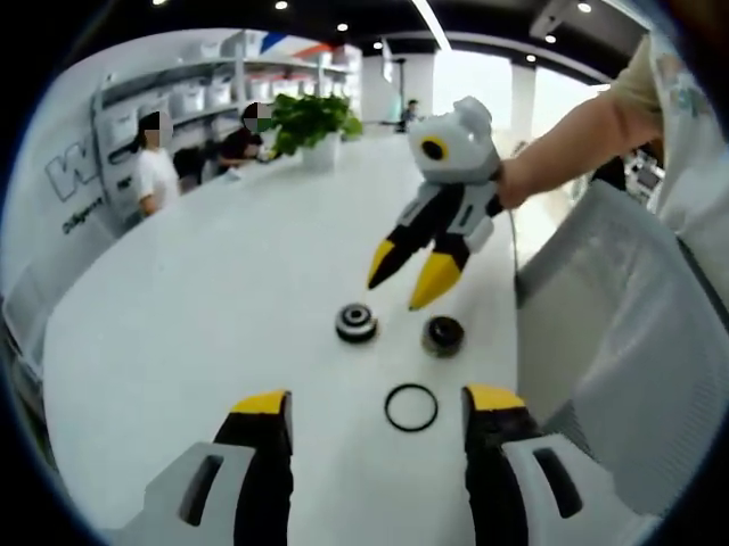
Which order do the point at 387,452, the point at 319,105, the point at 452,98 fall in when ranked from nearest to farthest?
the point at 387,452, the point at 319,105, the point at 452,98

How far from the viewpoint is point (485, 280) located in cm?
30.4

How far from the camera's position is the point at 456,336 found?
212mm

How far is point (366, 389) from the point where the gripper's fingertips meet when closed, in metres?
0.090

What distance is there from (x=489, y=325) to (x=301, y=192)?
1.803 feet

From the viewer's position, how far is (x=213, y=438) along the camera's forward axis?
0.484 feet

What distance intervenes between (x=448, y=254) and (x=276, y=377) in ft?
0.621

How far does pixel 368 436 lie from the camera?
0.164 metres

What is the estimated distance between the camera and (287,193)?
0.596 meters

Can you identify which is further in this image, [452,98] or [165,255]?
[452,98]

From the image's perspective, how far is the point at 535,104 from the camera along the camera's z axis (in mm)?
3167

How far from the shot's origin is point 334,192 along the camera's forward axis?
570 millimetres

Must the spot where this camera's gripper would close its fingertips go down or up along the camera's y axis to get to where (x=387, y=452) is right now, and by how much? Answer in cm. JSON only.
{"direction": "down", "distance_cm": 7.6}

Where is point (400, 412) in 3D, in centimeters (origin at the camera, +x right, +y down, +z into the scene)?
(2.3, 11.1, 17.9)

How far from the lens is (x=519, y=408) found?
0.242 ft

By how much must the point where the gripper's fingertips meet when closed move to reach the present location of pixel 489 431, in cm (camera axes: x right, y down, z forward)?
(3.7, -0.5, -5.0)

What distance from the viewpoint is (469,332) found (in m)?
0.240

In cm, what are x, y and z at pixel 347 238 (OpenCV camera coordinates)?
(-4.0, -6.8, 39.3)

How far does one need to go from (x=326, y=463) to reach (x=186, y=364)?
19.2 cm

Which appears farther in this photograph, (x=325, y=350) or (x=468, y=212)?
(x=325, y=350)

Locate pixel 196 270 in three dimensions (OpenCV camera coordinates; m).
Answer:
(-0.307, -0.016, 0.343)

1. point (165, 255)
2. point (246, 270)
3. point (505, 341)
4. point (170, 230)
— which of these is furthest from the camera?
point (170, 230)

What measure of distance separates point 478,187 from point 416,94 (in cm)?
544.3

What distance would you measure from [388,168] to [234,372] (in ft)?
2.434

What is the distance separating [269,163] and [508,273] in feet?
3.638

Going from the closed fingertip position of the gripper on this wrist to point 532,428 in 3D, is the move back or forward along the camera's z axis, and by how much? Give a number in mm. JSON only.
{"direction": "back", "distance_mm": 56}
